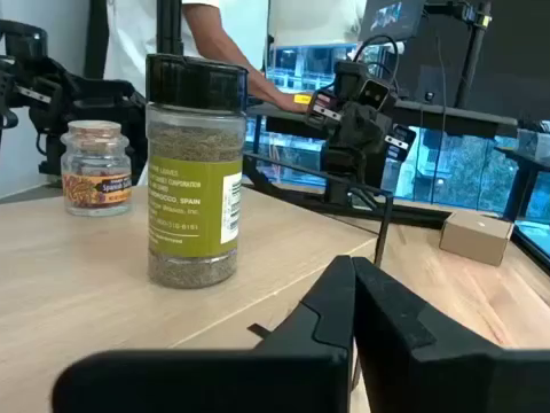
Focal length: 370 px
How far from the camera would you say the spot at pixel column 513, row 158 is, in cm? 233.7 centimeters, roughly.
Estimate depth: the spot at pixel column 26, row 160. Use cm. The spot at pixel column 26, row 160 sits about 278.1 centimeters away.
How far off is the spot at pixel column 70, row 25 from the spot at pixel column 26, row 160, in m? Roughly 0.965 meters.
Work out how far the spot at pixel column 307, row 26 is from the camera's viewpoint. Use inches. Maybe 122.0 inches.
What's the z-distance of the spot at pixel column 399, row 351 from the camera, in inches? Its depth is about 2.4 inches.
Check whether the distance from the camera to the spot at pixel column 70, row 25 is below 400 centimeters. yes
